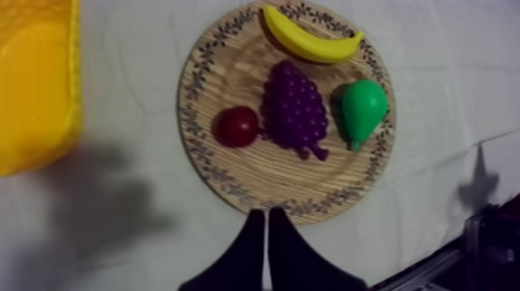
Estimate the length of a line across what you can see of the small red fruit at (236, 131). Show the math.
Physical span ~ 4.8 cm
Edges: (231, 108), (241, 147)
Span in the image = sqrt((241 - 231)**2 + (147 - 108)**2) = 40 px
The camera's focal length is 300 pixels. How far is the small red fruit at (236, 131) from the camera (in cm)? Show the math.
Depth = focal length * physical span / span in the image = 300 * 4.8 / 40 = 36.0 cm
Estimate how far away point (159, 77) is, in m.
0.368
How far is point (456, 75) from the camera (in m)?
0.513
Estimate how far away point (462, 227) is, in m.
0.495
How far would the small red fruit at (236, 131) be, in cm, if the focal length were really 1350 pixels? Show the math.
Depth = focal length * physical span / span in the image = 1350 * 4.8 / 40 = 162.0 cm
